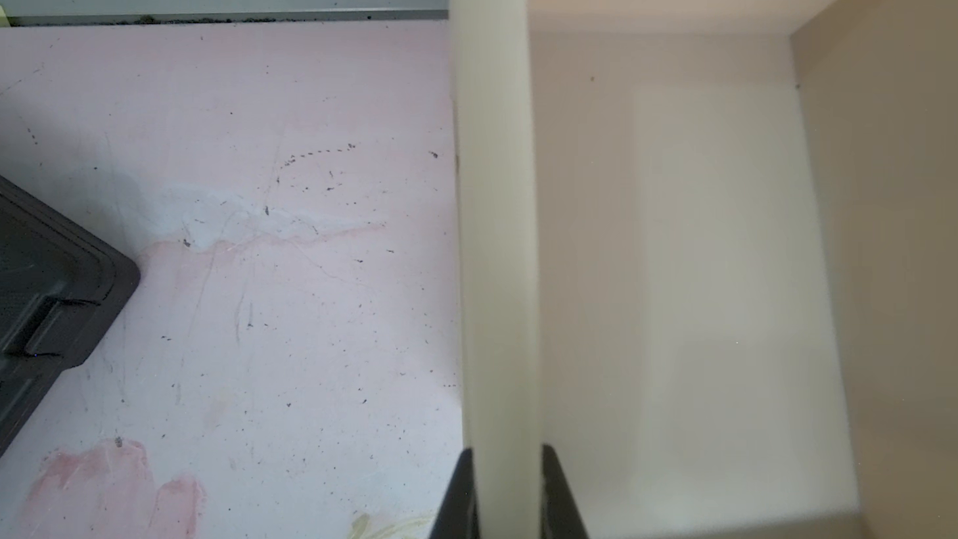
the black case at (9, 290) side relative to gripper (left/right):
left
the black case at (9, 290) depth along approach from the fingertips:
13.6 centimeters
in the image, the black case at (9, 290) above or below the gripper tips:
above
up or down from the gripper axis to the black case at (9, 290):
down
